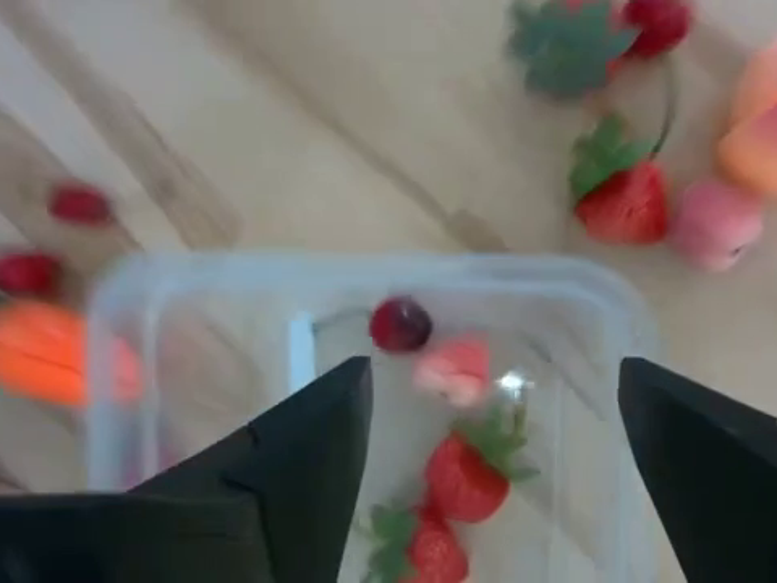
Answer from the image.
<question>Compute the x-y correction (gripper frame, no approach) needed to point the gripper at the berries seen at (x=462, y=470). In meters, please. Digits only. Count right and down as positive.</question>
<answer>-0.010, 0.085</answer>
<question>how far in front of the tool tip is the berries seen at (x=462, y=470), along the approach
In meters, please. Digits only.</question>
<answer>0.076</answer>
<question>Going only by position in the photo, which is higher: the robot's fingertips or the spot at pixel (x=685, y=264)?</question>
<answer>the spot at pixel (x=685, y=264)</answer>
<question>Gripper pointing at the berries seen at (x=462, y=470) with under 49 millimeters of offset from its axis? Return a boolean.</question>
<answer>false</answer>
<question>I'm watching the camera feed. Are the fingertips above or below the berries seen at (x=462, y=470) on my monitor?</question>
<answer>above</answer>
